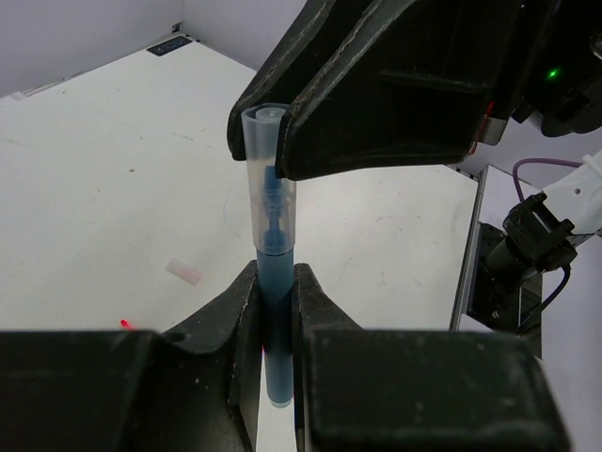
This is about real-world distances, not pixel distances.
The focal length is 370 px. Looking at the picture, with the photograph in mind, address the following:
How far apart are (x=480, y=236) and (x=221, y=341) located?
24.11 inches

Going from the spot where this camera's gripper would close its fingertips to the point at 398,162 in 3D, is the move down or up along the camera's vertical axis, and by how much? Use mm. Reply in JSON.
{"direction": "up", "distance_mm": 37}

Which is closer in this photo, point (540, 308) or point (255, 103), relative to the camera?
point (255, 103)

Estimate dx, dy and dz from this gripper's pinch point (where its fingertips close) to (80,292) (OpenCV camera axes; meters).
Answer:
(-0.223, 0.050, 0.242)

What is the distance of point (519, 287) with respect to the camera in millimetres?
540

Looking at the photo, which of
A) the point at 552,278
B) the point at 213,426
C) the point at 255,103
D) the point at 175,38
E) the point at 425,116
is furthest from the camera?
the point at 175,38

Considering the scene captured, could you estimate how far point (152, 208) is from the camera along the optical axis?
48.3 centimetres

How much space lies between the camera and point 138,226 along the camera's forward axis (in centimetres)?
46.0

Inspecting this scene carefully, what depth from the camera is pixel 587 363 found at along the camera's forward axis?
19.84 inches

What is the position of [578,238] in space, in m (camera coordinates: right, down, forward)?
(0.341, 0.011, 0.438)

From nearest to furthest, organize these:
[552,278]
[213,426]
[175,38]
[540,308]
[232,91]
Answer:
[213,426] < [540,308] < [552,278] < [232,91] < [175,38]

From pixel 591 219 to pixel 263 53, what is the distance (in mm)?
672

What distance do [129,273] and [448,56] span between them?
1.314ft

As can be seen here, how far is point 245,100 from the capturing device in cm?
8.8

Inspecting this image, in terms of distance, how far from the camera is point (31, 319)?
362mm

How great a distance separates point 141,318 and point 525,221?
18.68 inches

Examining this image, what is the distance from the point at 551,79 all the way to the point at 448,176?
0.518 meters

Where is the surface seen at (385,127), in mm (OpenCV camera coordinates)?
(25, -28, 102)

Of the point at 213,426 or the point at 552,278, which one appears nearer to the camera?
the point at 213,426

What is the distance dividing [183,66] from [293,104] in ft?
2.395

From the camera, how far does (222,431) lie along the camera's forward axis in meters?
0.071

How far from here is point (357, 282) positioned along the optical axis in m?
0.490

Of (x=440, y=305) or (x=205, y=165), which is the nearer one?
(x=440, y=305)

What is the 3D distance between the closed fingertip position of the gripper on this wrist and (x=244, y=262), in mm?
323

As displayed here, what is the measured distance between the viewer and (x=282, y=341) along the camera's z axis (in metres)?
0.125

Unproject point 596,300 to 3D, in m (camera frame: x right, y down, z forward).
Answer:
(0.486, 0.114, 0.586)

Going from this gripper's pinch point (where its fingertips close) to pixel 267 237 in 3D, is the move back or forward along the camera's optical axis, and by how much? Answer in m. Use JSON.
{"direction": "back", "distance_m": 0.045}
